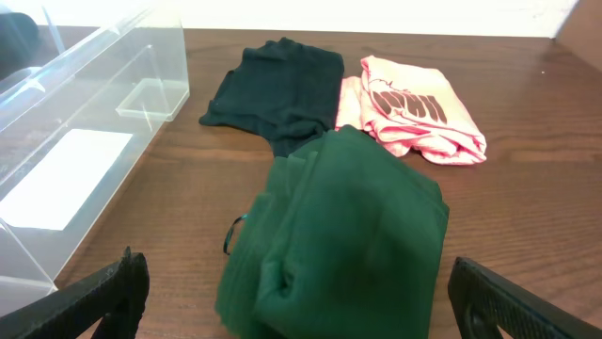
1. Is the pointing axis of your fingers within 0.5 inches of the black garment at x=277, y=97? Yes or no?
No
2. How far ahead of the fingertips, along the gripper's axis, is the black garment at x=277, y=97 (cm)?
Approximately 29.6 centimeters
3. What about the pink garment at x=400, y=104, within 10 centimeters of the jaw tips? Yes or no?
No
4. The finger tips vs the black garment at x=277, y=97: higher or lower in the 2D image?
Lower
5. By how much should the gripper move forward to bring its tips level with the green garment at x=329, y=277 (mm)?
Approximately 57 millimeters
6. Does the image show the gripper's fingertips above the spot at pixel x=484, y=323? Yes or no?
Yes
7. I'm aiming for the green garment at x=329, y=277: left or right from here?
Right
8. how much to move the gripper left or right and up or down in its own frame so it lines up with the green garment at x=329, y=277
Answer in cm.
Right: 1.7 centimeters, then down: 5.4 centimeters
